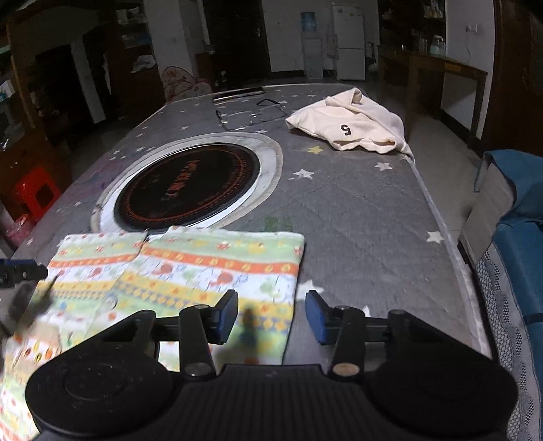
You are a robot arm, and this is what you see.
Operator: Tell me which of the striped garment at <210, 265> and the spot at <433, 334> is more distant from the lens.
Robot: striped garment at <210, 265>
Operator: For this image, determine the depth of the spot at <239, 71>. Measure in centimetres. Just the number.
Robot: 393.8
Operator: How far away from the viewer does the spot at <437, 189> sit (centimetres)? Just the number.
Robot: 135.2
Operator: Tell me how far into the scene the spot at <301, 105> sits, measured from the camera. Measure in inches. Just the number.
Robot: 21.7
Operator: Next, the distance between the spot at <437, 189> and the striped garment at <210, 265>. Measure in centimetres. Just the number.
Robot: 162.8
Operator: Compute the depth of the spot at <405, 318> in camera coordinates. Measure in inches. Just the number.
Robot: 3.3
